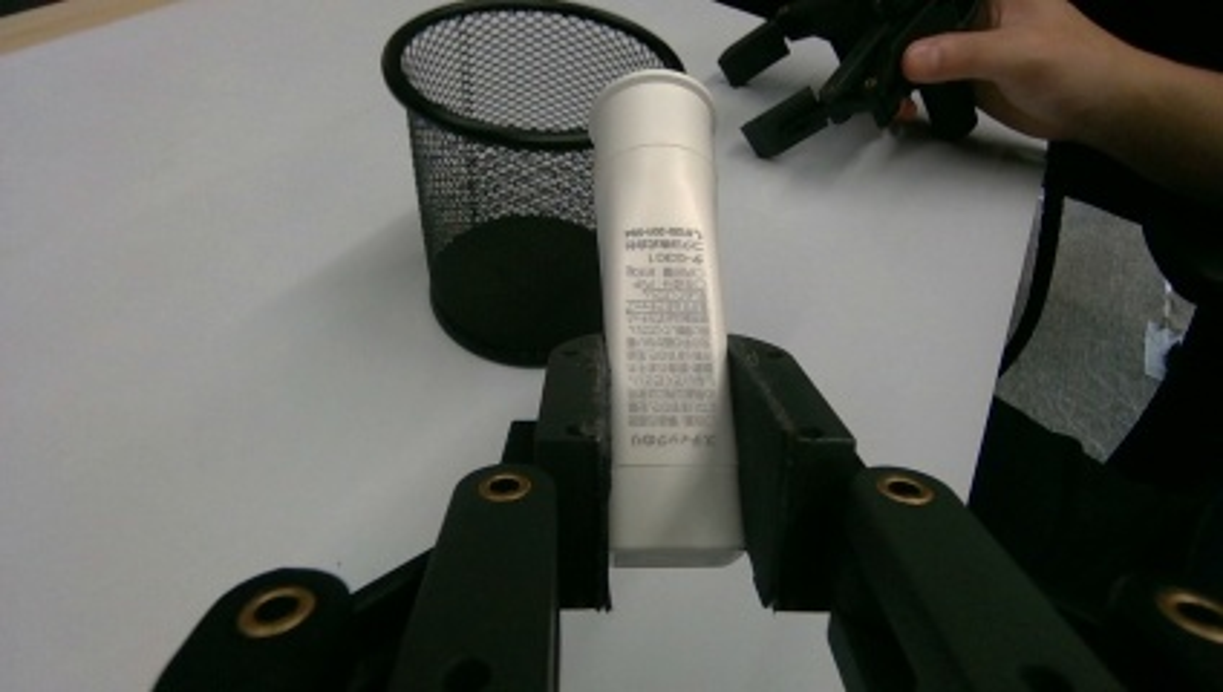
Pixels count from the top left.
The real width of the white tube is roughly 0.8 inches.
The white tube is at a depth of 3.5 inches.
